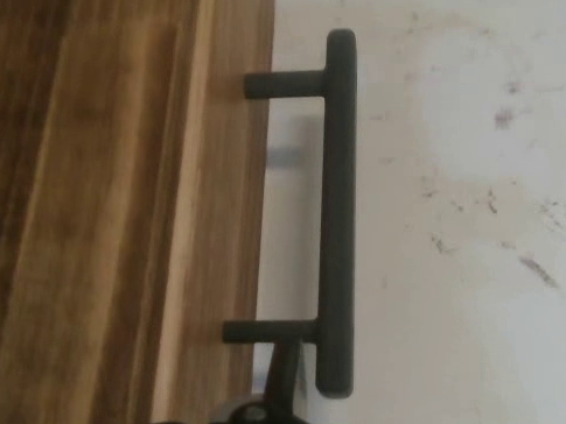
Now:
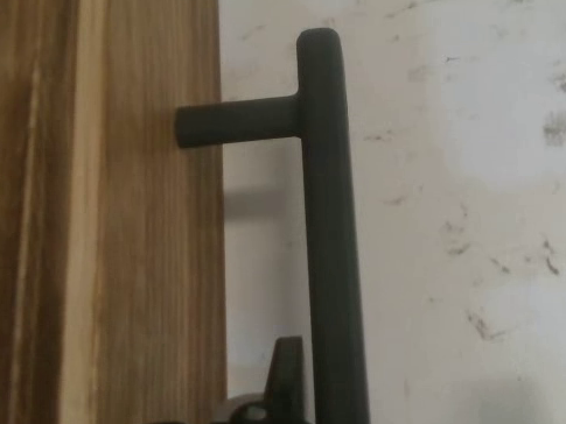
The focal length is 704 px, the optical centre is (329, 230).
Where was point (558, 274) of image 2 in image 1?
[496, 213]
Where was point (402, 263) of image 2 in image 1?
[388, 202]
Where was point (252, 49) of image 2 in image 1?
[295, 55]
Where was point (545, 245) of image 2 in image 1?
[489, 193]
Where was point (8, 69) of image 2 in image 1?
[164, 20]
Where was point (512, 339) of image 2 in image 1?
[461, 255]
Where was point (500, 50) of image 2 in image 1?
[469, 64]
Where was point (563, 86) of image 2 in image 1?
[511, 90]
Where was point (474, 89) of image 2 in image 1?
[449, 89]
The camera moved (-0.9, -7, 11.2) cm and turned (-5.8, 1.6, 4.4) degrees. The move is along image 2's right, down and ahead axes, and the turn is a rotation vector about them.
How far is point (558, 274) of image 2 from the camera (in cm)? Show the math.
Same point in image 1: (496, 213)
Lens distortion: small
Without the rotation = (496, 213) rotated by (5.8, -1.6, -4.4) degrees = (472, 130)
Disparity in y = 130 − 274 = -144 px
Pixels from centre = 130 − 230 = -100 px
Depth = (focal length × move down − pixels from centre × move ahead) / disparity = (704 × (-7) − (-100) × 11.2) / (-144) = (-4928 − (-1120)) / (-144) = -3808 / (-144) = 26.4 cm
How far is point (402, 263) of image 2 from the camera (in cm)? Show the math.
Same point in image 1: (388, 202)
Lens distortion: small
Without the rotation = (388, 202) rotated by (5.8, -1.6, -4.4) degrees = (364, 127)
Disparity in y = 127 − 263 = -136 px
Pixels from centre = 127 − 230 = -103 px
Depth = (focal length × move down − pixels from centre × move ahead) / disparity = (704 × (-7) − (-103) × 11.2) / (-136) = (-4928 − (-1153.6)) / (-136) = -3774.4 / (-136) = 27.8 cm
